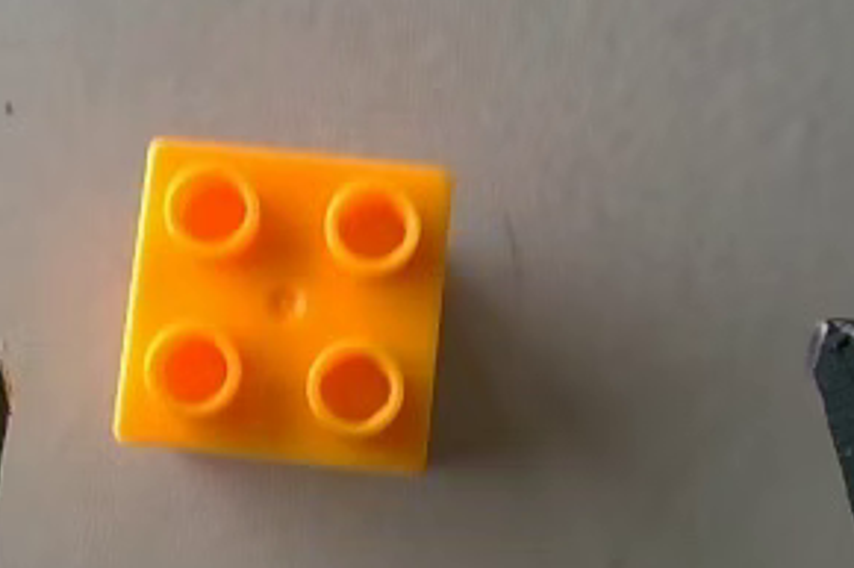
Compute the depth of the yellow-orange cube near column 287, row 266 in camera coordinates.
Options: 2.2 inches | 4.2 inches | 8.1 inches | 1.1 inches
4.2 inches
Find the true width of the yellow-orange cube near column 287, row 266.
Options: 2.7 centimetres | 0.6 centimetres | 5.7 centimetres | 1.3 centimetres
2.7 centimetres
